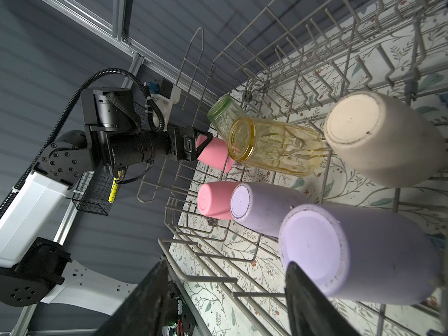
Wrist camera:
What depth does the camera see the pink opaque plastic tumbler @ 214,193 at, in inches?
~13.9 inches

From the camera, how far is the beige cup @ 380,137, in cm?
~14.9 centimeters

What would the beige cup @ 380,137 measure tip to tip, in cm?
~11.0 centimeters

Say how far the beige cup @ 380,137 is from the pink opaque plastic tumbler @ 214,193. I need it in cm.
~26.0 centimeters

